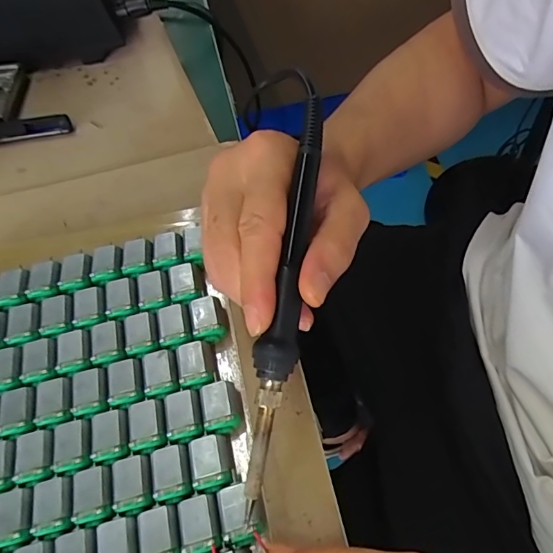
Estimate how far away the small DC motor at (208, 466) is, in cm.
23.4
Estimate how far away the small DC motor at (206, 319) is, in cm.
27.4
